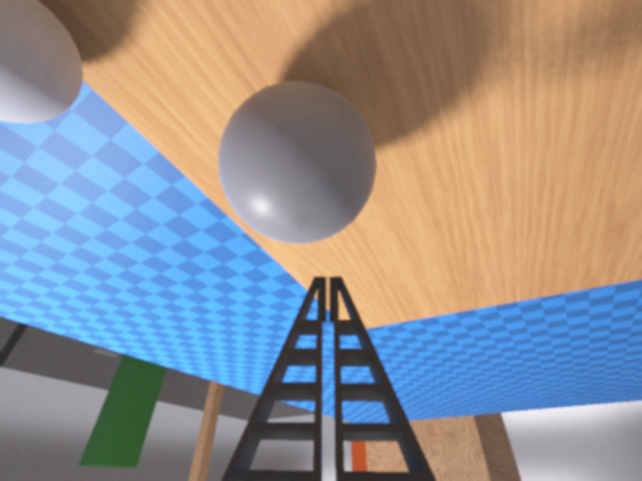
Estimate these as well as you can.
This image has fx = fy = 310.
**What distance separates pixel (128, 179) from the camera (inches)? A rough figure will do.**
7 inches.

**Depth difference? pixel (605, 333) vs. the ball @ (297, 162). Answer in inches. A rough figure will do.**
9 inches.

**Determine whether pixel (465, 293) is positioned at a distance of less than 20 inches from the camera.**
Yes.

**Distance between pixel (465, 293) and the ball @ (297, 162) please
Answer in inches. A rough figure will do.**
9 inches.

